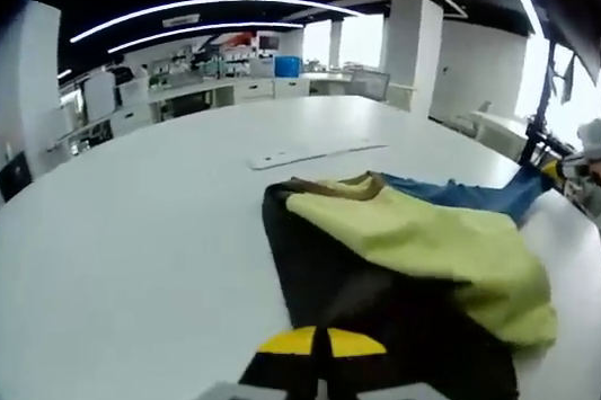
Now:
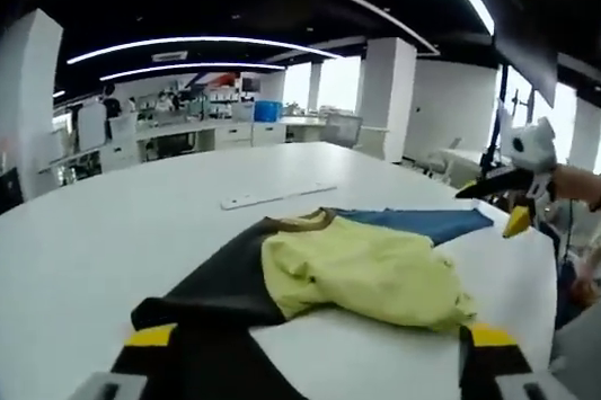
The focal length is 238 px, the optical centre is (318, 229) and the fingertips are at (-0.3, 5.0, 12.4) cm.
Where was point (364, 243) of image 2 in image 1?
[430, 222]
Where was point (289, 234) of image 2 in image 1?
[333, 202]
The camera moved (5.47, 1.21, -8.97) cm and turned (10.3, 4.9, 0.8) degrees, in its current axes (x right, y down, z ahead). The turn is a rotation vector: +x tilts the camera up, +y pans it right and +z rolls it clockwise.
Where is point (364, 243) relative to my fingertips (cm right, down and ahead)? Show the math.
Same point in image 1: (430, 222)
Lens distortion: too large to triangulate
Depth by eye ≈ 35.7 cm
Right of the camera = (x - centre x) · depth / focal length = (364 - 318) · 35.7 / 238 = 6.9 cm
Down from the camera = (y - centre y) · depth / focal length = (243 - 229) · 35.7 / 238 = 2.1 cm
From the fingertips = (right, down, depth) - fingertips = (6.9, 2.1, 35.7) - (-0.3, 5.0, 12.4) = (7.2, -2.9, 23.3) cm
Between the fingers? no
